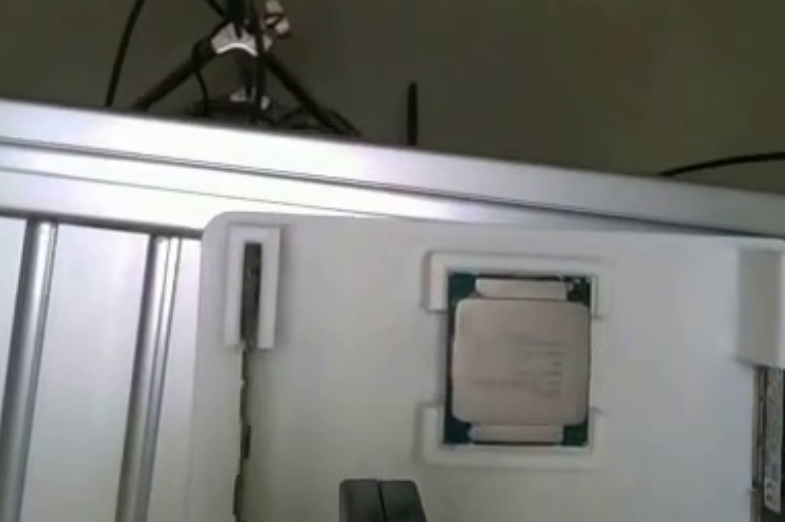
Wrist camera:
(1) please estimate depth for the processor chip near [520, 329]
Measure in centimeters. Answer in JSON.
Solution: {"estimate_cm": 24}
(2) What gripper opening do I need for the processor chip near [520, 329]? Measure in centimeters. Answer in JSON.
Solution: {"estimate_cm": 4}
